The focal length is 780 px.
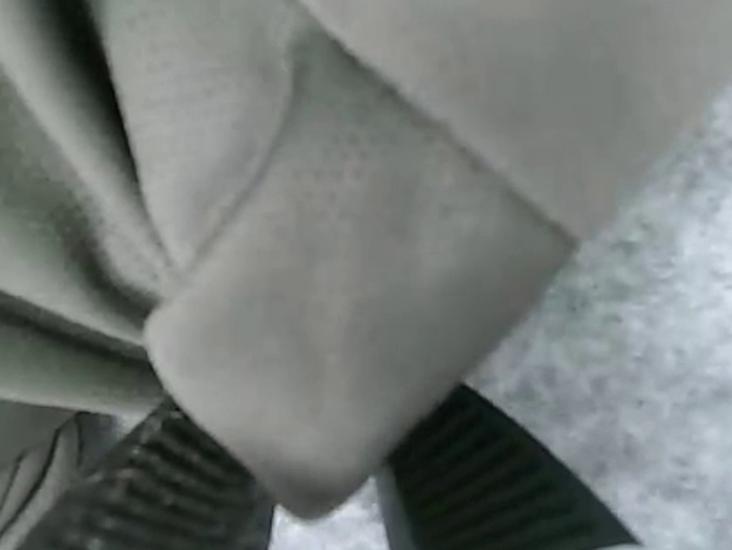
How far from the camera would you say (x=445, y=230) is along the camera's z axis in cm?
8.5

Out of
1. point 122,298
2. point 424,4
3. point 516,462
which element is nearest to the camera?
point 424,4

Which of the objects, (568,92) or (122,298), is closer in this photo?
(568,92)

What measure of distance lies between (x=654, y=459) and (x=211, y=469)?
0.199ft

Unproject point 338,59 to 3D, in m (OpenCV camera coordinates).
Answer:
(-0.003, -0.023, 0.081)

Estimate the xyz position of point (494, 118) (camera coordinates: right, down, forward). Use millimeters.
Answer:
(13, -16, 80)

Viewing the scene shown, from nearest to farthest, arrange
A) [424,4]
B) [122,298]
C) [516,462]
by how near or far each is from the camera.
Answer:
[424,4] < [516,462] < [122,298]

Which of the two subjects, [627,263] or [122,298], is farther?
[122,298]

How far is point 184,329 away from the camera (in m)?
0.092

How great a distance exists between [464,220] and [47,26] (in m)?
0.051

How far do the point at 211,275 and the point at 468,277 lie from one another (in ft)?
0.095

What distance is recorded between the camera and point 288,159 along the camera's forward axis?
0.084 m

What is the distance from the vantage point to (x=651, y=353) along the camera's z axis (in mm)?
100

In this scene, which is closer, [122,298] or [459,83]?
[459,83]

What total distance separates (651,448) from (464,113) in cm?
5.8

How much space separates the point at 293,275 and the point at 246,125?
0.017 metres

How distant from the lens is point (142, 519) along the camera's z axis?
8.9 centimetres

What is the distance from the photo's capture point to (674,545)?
121 millimetres

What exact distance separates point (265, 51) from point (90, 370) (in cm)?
6.6

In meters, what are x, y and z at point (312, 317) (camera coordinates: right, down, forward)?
(-0.006, 0.005, 0.090)

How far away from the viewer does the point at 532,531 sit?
0.087m

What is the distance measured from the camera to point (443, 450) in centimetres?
10.1

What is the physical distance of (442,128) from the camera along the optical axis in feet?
0.266
